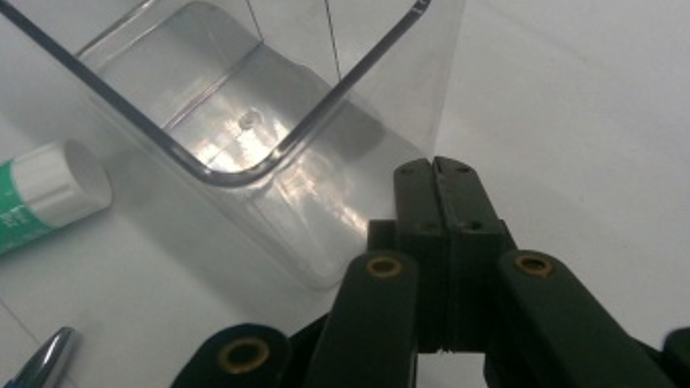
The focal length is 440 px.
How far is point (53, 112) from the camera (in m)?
0.17
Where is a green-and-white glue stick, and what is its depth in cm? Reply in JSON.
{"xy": [45, 187], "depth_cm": 12.7}
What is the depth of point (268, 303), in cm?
13.5
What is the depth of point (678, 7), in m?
0.18
